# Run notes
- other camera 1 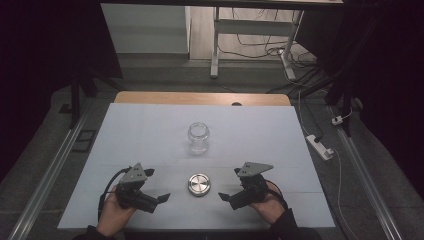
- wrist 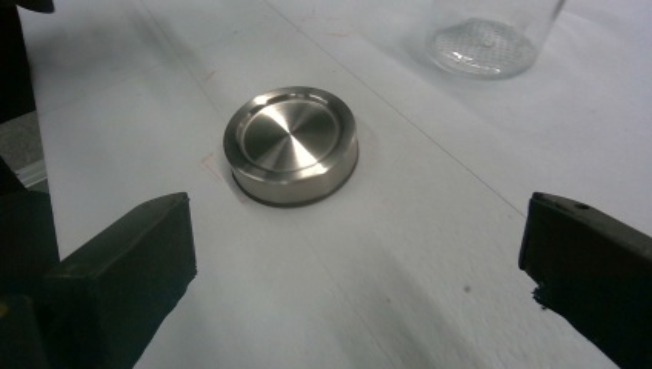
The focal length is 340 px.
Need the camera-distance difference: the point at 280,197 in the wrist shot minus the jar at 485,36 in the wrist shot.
-7.9 cm

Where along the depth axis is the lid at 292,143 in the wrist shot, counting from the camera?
17.6 cm

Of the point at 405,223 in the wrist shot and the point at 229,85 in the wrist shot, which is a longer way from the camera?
the point at 229,85 in the wrist shot

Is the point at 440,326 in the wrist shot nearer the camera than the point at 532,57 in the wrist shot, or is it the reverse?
the point at 440,326 in the wrist shot

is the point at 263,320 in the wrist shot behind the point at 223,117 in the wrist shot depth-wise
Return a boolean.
false

